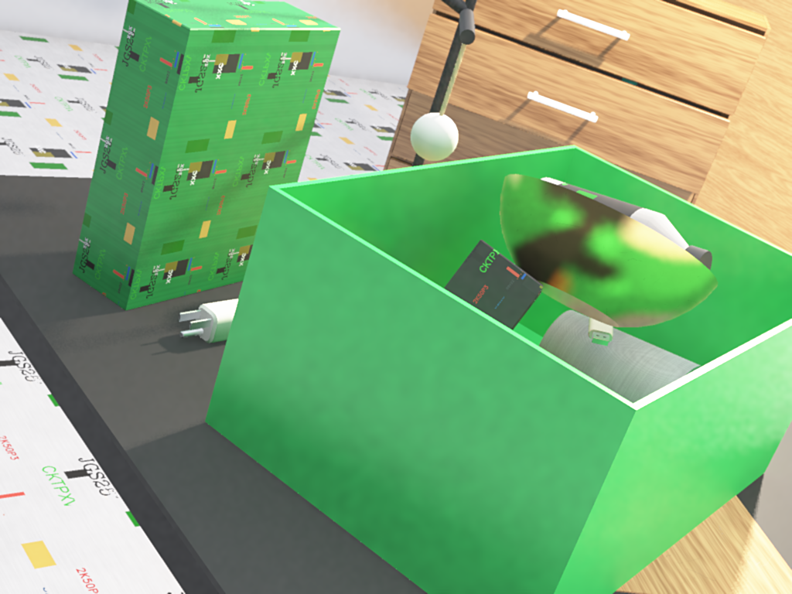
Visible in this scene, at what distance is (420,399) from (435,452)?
3.1 cm

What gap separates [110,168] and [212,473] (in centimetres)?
25.7

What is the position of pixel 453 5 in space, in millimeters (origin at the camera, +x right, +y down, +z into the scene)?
(50, -254, 1032)

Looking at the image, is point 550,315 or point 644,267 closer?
point 644,267

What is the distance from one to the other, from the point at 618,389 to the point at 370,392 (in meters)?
0.27

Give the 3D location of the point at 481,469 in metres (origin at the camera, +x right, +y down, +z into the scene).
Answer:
(0.047, 0.094, 0.647)

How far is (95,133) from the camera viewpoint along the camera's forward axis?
292.0cm

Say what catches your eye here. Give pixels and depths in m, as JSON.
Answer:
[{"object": "bowl", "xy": [598, 256], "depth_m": 0.777}, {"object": "ball", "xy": [434, 137], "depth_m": 0.975}]

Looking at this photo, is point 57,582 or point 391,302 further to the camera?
point 57,582

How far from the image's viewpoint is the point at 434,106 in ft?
3.51

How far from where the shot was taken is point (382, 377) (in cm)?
67.9

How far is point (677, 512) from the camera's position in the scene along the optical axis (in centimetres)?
77.2

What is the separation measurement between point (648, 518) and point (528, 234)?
8.17 inches

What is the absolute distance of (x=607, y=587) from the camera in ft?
2.37

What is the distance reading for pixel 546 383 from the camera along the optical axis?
0.61m

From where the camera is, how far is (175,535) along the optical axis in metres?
0.67

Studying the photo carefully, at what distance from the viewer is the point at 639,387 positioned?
0.87 metres

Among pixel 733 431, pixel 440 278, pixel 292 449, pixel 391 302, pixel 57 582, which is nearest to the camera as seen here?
pixel 391 302
